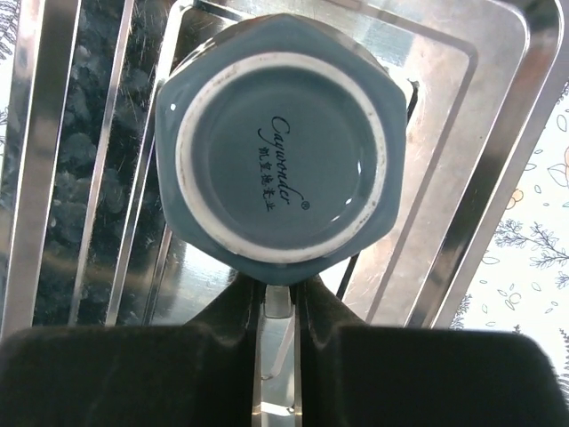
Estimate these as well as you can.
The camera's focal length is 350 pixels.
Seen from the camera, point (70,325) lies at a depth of 21.0 cm.
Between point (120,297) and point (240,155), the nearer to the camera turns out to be point (240,155).
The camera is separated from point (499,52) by 17.6 cm.
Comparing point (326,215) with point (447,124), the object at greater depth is point (447,124).
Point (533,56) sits 17.3 cm from the camera.
